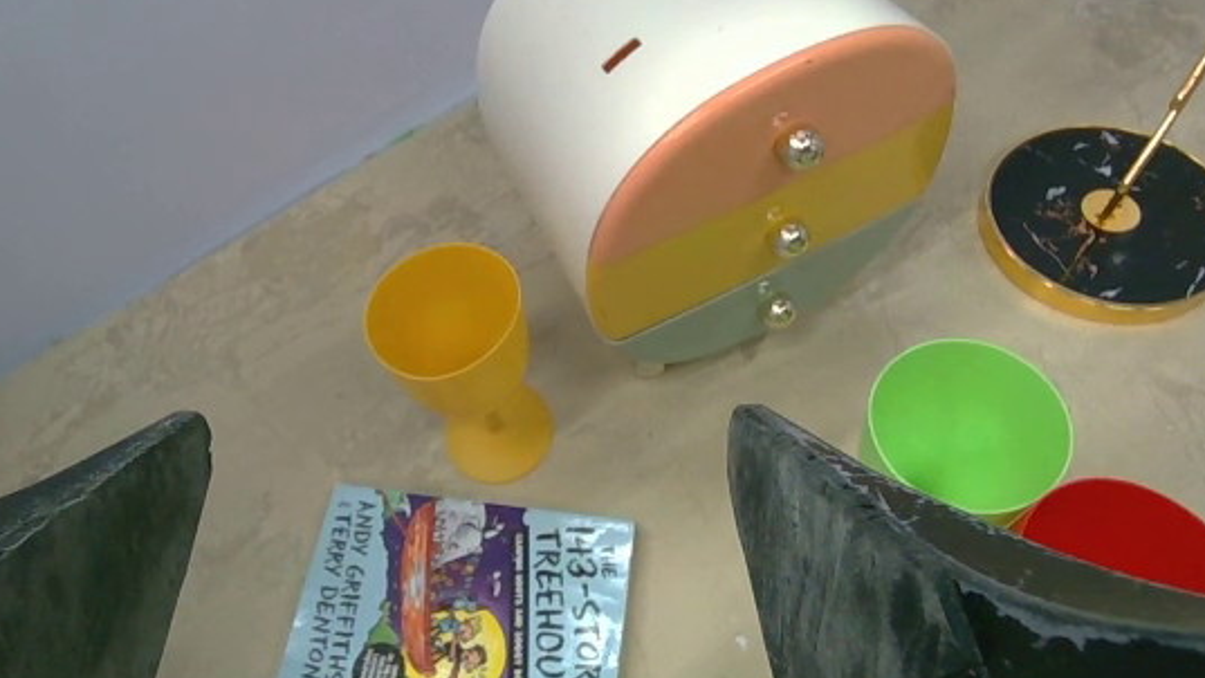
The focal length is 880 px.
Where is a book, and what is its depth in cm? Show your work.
Position in the image: (461, 611)
Edges: (305, 585), (621, 637)
Span in pixels = √((621 - 305)² + (637 - 585)²) = 320 px
Real span ≈ 19.7 cm
Distance = focal length · real span / span in pixels = 880 · 19.7 / 320 = 54.2 cm
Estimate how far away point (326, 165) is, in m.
0.755
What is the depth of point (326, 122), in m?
0.728
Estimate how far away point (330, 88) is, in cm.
70.9
